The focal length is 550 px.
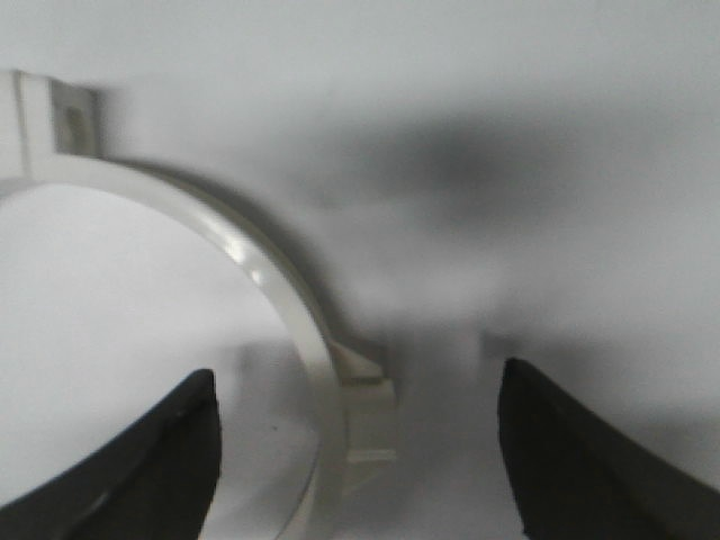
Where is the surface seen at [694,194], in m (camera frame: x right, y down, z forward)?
(0.084, -0.016, 0.139)

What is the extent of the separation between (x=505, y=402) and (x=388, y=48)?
83 millimetres

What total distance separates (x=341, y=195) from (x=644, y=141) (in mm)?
75

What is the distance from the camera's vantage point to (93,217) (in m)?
0.130

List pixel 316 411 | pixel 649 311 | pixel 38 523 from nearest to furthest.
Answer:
pixel 38 523 < pixel 316 411 < pixel 649 311

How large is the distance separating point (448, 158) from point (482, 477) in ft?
0.266

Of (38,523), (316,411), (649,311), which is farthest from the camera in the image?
(649,311)

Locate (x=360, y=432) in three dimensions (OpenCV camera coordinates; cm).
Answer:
(0.1, 4.1, 12.9)

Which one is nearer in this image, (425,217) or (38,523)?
(38,523)

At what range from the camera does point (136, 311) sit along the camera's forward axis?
13.3 cm

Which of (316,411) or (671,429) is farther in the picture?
(671,429)

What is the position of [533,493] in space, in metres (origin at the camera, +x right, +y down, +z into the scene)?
(0.031, 0.042, 0.098)

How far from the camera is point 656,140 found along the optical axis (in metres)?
0.137

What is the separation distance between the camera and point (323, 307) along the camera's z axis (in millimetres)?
136

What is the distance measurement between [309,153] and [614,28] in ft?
0.258

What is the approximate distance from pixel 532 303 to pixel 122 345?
101mm

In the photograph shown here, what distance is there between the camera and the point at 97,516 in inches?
2.60

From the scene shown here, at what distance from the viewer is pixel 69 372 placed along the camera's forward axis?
134mm

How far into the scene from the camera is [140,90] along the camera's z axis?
12.7cm

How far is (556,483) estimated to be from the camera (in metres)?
0.088

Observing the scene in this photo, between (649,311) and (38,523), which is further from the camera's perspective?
(649,311)

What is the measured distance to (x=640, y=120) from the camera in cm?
13.6

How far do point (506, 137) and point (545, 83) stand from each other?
0.016 meters
